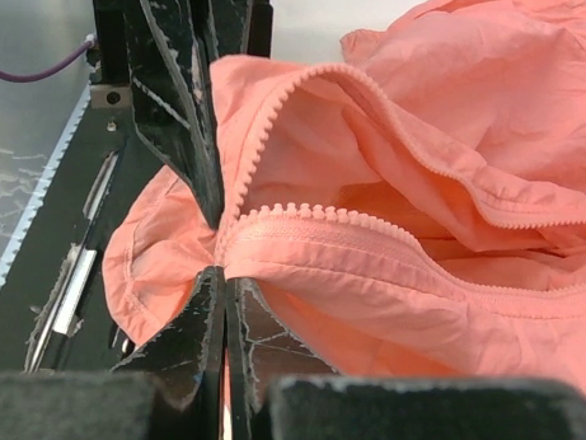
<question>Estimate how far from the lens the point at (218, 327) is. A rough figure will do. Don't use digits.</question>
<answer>Ten centimetres</answer>
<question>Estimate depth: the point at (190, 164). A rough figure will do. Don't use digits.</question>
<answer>Twenty-one centimetres</answer>
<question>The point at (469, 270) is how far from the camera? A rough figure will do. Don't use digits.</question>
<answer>Thirty-three centimetres</answer>
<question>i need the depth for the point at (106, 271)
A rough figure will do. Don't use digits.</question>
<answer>Thirty-nine centimetres</answer>
